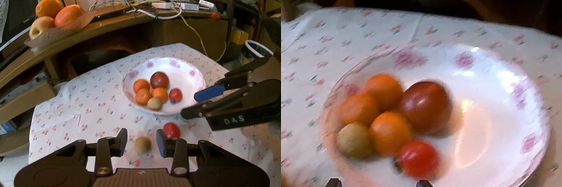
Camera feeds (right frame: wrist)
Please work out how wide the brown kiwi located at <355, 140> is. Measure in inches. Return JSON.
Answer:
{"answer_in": 1.0}
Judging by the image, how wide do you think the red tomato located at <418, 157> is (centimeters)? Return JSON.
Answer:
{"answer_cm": 3.0}
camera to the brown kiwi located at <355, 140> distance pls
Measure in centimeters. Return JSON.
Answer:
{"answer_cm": 21.5}
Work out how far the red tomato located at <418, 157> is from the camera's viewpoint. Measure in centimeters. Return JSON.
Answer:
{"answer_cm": 20.2}
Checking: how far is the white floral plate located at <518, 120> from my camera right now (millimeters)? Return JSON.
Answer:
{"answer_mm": 227}
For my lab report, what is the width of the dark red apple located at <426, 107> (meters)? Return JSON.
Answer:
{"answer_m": 0.039}
